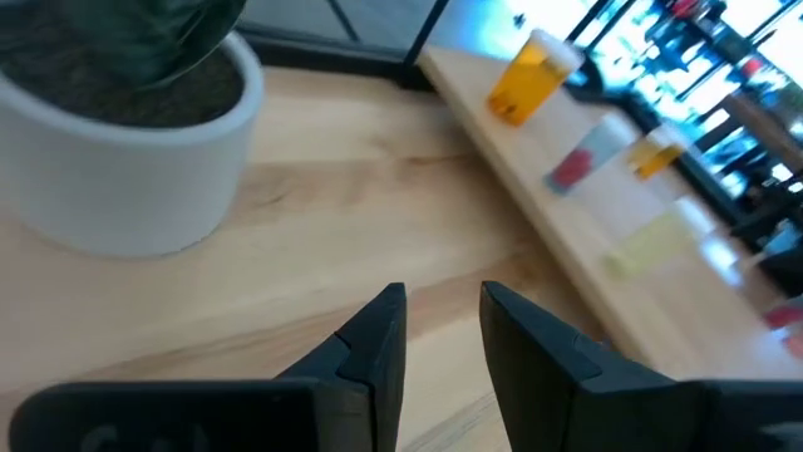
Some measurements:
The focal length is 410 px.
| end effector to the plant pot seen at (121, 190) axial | 4.1 centimetres. |
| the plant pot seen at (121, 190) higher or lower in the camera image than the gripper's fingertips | Higher. |
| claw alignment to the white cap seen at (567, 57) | 10.5 centimetres right and 7.3 centimetres up. |
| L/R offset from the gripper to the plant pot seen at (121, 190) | 11.0 centimetres left. |
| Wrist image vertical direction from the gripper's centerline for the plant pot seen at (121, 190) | Up. |
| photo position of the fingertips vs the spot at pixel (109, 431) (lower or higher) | Higher. |
